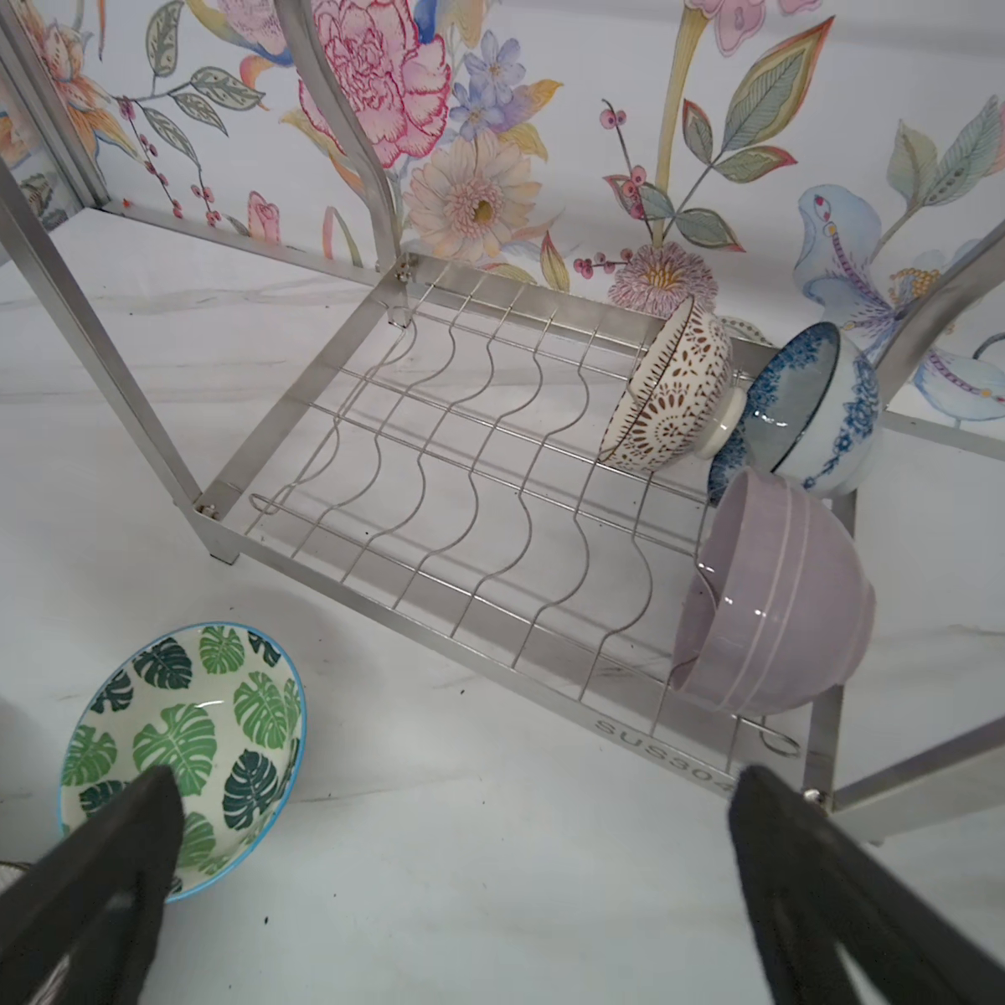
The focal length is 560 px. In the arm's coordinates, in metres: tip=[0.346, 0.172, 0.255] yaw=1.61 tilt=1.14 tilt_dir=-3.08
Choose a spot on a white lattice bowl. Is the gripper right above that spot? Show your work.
White lattice bowl: pixel (668, 391)
Where the gripper would land: (468, 901)
Offset right in the image: about 0.123 m
Offset up in the image: about 0.214 m
Image right, in the arm's axes = (cos(yaw), sin(yaw)) = (cos(1.61), sin(1.61)) = (-0.039, 0.999)
Image up, in the arm's axes = (-sin(yaw), cos(yaw)) = (-0.999, -0.039)
Move = offset right * image right + offset up * image up = 0.123 * (-0.039, 0.999) + 0.214 * (-0.999, -0.039) = (-0.219, 0.115) m
Target = tip + move = (0.346, 0.172) + (-0.219, 0.115) = (0.127, 0.287) m
Length of the move = sqrt((-0.219)^2 + 0.115^2) = 0.247 m
Lined up (within 0.02 m)? 0.247 >= 0.02, so no
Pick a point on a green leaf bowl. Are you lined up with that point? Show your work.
Green leaf bowl: pixel (191, 739)
Where the gripper would land: (468, 901)
Offset right in the image: about -0.159 m
Offset up in the image: about 0.074 m
Image right, in the arm's axes = (cos(yaw), sin(yaw)) = (cos(1.61), sin(1.61)) = (-0.039, 0.999)
Image up, in the arm's axes = (-sin(yaw), cos(yaw)) = (-0.999, -0.039)
Move = offset right * image right + offset up * image up = -0.159 * (-0.039, 0.999) + 0.074 * (-0.999, -0.039) = (-0.068, -0.162) m
Target = tip + move = (0.346, 0.172) + (-0.068, -0.162) = (0.278, 0.010) m
Length of the move = sqrt((-0.068)^2 + (-0.162)^2) = 0.176 m
Lined up (within 0.02 m)? 0.176 >= 0.02, so no
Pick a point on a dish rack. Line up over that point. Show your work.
Dish rack: pixel (78, 309)
Where the gripper would land: (468, 901)
Offset right in the image: about -0.165 m
Offset up in the image: about 0.194 m
Image right, in the arm's axes = (cos(yaw), sin(yaw)) = (cos(1.61), sin(1.61)) = (-0.039, 0.999)
Image up, in the arm's axes = (-sin(yaw), cos(yaw)) = (-0.999, -0.039)
Move = offset right * image right + offset up * image up = -0.165 * (-0.039, 0.999) + 0.194 * (-0.999, -0.039) = (-0.187, -0.172) m
Target = tip + move = (0.346, 0.172) + (-0.187, -0.172) = (0.159, 0.000) m
Length of the move = sqrt((-0.187)^2 + (-0.172)^2) = 0.254 m
Lined up to begin with (within 0.02 m)? 0.254 >= 0.02, so no
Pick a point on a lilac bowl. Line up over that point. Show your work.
Lilac bowl: pixel (773, 600)
Where the gripper would land: (468, 901)
Offset right in the image: about 0.129 m
Offset up in the image: about 0.084 m
Image right, in the arm's axes = (cos(yaw), sin(yaw)) = (cos(1.61), sin(1.61)) = (-0.039, 0.999)
Image up, in the arm's axes = (-sin(yaw), cos(yaw)) = (-0.999, -0.039)
Move = offset right * image right + offset up * image up = 0.129 * (-0.039, 0.999) + 0.084 * (-0.999, -0.039) = (-0.089, 0.126) m
Target = tip + move = (0.346, 0.172) + (-0.089, 0.126) = (0.257, 0.298) m
Length of the move = sqrt((-0.089)^2 + 0.126^2) = 0.154 m
Lined up to begin with (within 0.02 m)? 0.154 >= 0.02, so no
